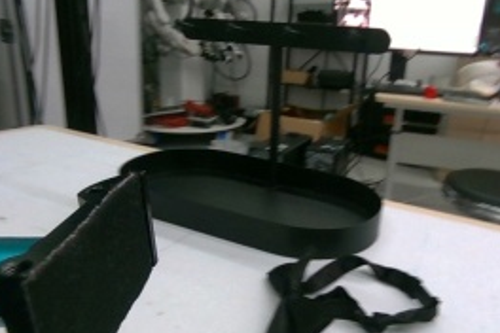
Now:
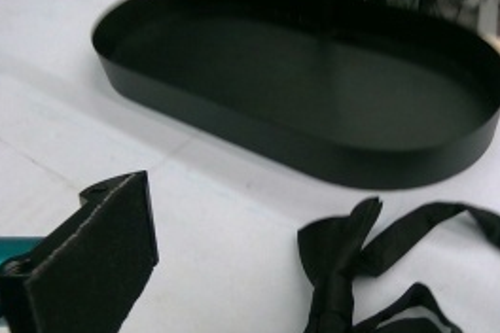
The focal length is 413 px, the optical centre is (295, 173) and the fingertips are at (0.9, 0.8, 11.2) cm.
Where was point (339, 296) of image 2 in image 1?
[295, 290]
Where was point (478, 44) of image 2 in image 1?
[362, 189]
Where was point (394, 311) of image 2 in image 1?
[327, 298]
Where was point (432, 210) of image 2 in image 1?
[344, 263]
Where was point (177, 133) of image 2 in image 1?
[178, 231]
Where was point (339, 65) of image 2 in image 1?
[282, 202]
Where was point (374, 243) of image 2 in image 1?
[311, 278]
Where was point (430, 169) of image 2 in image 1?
[341, 247]
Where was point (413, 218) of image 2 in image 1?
[334, 266]
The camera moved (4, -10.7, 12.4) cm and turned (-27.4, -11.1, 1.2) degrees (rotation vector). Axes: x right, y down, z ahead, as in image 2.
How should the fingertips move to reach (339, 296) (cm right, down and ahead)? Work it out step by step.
Same point in image 1: (295, 290)
Lens distortion: small
Without the rotation = (295, 290) rotated by (27.4, 11.1, -1.2) degrees = (377, 87)
Disparity in y = 87 - 296 = -209 px
Pixels from centre = 87 - 173 = -86 px
Depth = (focal length * move down - pixels from centre * move ahead) / disparity = (413 * (-10.7) - (-86) * 12.4) / (-209) = (-4419.1 - (-1066.4)) / (-209) = -3352.7 / (-209) = 16.0 cm
Right of the camera = (x - centre x) * depth / focal length = (339 - 295) * 16.0 / 413 = 1.7 cm
Down from the camera = (y - centre y) * depth / focal length = (296 - 173) * 16.0 / 413 = 4.8 cm
Offset = (right, down, depth) - fingertips = (1.7, 4.8, 16.0) - (0.9, 0.8, 11.2) = (0.8, 4.0, 4.8) cm
Would closing now pinch that exact spot? no
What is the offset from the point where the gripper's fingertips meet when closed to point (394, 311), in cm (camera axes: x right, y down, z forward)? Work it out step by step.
Same point in image 1: (327, 298)
Lens distortion: small
Without the rotation = (327, 298) rotated by (27.4, 11.1, -1.2) degrees = (410, 95)
Disparity in y = 95 - 311 = -216 px
Pixels from centre = 95 - 173 = -78 px
Depth = (focal length * move down - pixels from centre * move ahead) / disparity = (413 * (-10.7) - (-78) * 12.4) / (-216) = (-4419.1 - (-967.2)) / (-216) = -3451.9 / (-216) = 16.0 cm
Right of the camera = (x - centre x) * depth / focal length = (394 - 295) * 16.0 / 413 = 3.8 cm
Down from the camera = (y - centre y) * depth / focal length = (311 - 173) * 16.0 / 413 = 5.3 cm
Offset = (right, down, depth) - fingertips = (3.8, 5.3, 16.0) - (0.9, 0.8, 11.2) = (2.9, 4.5, 4.8) cm
Would closing now pinch that exact spot? no
